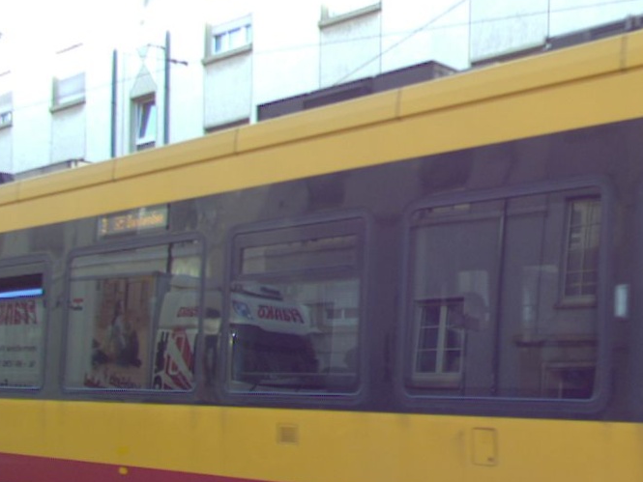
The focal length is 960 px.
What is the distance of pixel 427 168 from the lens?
6126 millimetres

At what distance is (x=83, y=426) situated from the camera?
8.61 metres

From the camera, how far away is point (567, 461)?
504 centimetres

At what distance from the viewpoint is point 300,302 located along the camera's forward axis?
691 centimetres

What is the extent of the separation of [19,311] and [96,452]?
6.82 feet

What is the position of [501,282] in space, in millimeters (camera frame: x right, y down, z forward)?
(1065, 234, 5630)

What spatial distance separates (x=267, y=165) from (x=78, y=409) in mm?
2973

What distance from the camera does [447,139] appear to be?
5.99 meters

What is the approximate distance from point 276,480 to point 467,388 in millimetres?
1776

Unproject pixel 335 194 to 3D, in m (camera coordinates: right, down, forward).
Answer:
(0.11, -0.30, 6.72)

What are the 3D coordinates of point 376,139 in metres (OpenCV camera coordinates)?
(0.38, -0.64, 6.46)

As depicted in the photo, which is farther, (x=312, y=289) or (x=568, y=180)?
(x=312, y=289)

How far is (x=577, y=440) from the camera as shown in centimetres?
501

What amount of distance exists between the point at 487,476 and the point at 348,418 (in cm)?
119

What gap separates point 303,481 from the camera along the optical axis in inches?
258

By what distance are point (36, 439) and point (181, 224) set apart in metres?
2.79

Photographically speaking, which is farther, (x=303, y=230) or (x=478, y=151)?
(x=303, y=230)

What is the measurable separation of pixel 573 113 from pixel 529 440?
180 cm

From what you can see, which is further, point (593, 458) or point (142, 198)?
point (142, 198)

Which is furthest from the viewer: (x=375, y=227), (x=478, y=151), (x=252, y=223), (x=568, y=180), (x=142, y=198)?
(x=142, y=198)

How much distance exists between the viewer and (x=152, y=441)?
25.9 ft

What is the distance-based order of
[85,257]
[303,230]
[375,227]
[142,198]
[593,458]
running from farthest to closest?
[85,257] → [142,198] → [303,230] → [375,227] → [593,458]

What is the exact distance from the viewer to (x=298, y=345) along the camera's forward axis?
268 inches
